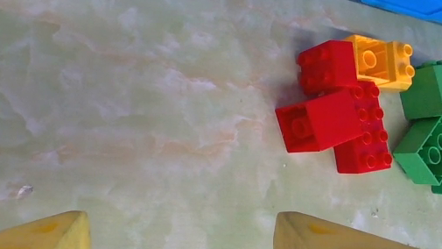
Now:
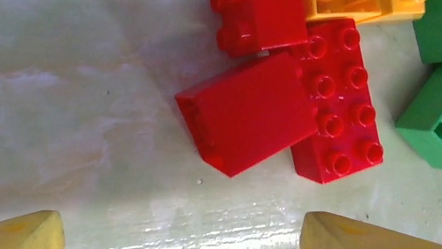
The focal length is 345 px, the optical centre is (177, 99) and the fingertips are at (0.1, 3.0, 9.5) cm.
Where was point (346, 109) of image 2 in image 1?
[371, 131]
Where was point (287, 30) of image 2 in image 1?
[349, 78]
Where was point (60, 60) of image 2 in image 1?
[218, 77]
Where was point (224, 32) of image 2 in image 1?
[308, 77]
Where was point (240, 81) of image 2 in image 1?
[326, 100]
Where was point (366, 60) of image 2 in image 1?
[381, 106]
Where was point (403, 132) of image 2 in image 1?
[397, 157]
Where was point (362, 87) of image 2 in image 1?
[380, 119]
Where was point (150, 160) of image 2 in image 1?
[259, 146]
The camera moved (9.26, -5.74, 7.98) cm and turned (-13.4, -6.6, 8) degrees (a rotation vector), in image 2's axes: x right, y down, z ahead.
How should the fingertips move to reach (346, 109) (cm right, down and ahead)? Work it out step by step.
In image 1: (371, 131)
Lens distortion: small
Corrected for the turn = (371, 131) rotated by (13.4, 6.6, -8) degrees = (428, 16)
Disparity in y = 16 − 109 = -93 px
Pixels from centre = 16 − 99 = -83 px
Depth = (focal length × move down − pixels from centre × move ahead) / disparity = (345 × (-5.74) − (-83) × 7.98) / (-93) = (-1980.3 − (-662.34)) / (-93) = -1317.96 / (-93) = 14.2 cm
Right of the camera = (x − centre x) × depth / focal length = (346 − 177) × 14.2 / 345 = 7.0 cm
Down from the camera = (y − centre y) × depth / focal length = (109 − 99) × 14.2 / 345 = 0.4 cm
Offset = (right, down, depth) − fingertips = (7.0, 0.4, 14.2) − (0.1, 3.0, 9.5) = (6.9, -2.6, 4.7) cm
If I closed now, would that point be between the fingertips? no
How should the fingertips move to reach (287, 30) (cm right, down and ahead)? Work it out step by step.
In image 1: (349, 78)
Lens distortion: small
Corrected for the turn = (349, 78) rotated by (13.4, 6.6, -8) degrees = (402, -40)
Disparity in x = 402 − 287 = 115 px
Pixels from centre = 402 − 177 = 225 px
Depth = (focal length × move right − pixels from centre × move ahead) / disparity = (345 × 9.26 − 225 × 7.98) / 115 = (3194.7 − 1795.5) / 115 = 1399.2 / 115 = 12.2 cm
Right of the camera = (x − centre x) × depth / focal length = (287 − 177) × 12.2 / 345 = 3.9 cm
Down from the camera = (y − centre y) × depth / focal length = (30 − 99) × 12.2 / 345 = -2.4 cm
Offset = (right, down, depth) − fingertips = (3.9, -2.4, 12.2) − (0.1, 3.0, 9.5) = (3.8, -5.4, 2.7) cm
If I closed now, would that point be between the fingertips? no
